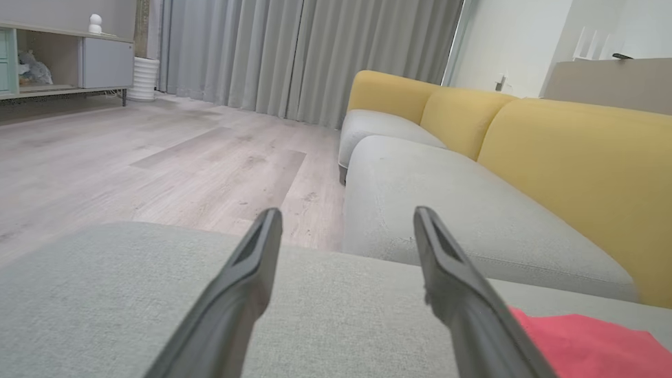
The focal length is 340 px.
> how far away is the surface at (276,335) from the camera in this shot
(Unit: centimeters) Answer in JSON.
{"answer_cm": 26.9}
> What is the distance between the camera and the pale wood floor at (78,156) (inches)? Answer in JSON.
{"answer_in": 58.9}
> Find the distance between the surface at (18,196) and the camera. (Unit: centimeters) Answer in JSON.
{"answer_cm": 108.2}
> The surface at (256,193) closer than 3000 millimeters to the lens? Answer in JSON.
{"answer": true}
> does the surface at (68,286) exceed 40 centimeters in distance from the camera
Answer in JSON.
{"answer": false}
